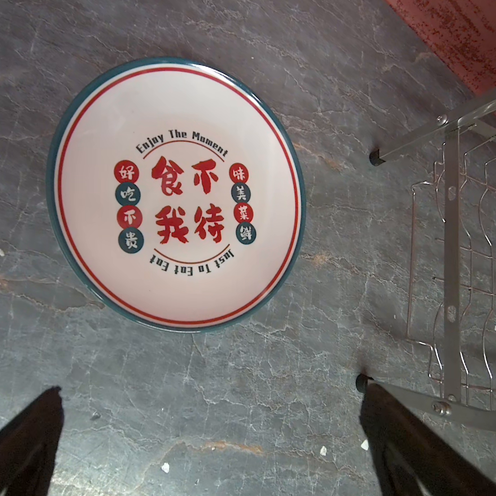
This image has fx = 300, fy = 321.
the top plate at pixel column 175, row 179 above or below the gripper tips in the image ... above
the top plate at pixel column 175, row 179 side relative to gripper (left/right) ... left
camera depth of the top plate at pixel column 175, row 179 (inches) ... 9.7
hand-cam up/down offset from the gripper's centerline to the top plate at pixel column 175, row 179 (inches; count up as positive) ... 0.4
